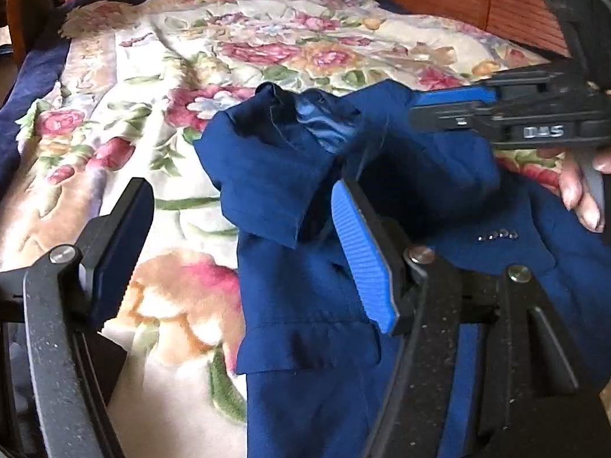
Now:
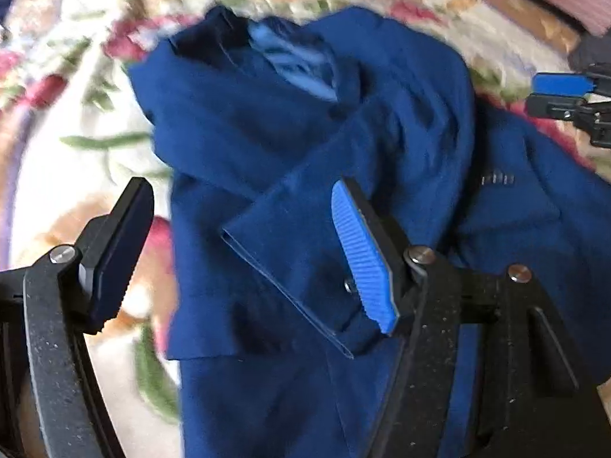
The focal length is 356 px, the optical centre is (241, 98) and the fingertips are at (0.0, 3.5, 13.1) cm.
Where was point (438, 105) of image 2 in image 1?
[456, 172]
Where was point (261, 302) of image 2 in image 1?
[311, 331]
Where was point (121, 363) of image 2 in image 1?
[196, 379]
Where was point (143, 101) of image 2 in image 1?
[210, 172]
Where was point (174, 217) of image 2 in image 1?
[241, 267]
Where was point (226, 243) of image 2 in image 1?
[282, 286]
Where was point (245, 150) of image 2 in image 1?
[298, 213]
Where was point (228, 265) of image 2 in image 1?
[286, 303]
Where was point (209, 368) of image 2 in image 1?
[271, 380]
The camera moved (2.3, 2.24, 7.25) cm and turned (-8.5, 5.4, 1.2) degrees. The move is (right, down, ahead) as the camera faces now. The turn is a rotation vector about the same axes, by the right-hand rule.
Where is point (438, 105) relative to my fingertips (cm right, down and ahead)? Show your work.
In image 1: (456, 172)
Lens distortion: too large to triangulate
Estimated depth ≈ 30.6 cm
Right of the camera ≈ 19.0 cm
Down from the camera ≈ 0.6 cm
Offset = (right, down, depth) − fingertips = (19.0, 0.6, 30.6) − (0.0, 3.5, 13.1) = (19.0, -2.9, 17.5) cm
Between the fingers? no
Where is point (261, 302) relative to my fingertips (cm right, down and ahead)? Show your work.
In image 1: (311, 331)
Lens distortion: too large to triangulate
Estimated depth ≈ 19.0 cm
Right of the camera ≈ 1.2 cm
Down from the camera ≈ 12.3 cm
Offset = (right, down, depth) − fingertips = (1.2, 12.3, 19.0) − (0.0, 3.5, 13.1) = (1.2, 8.8, 5.9) cm
Between the fingers? no
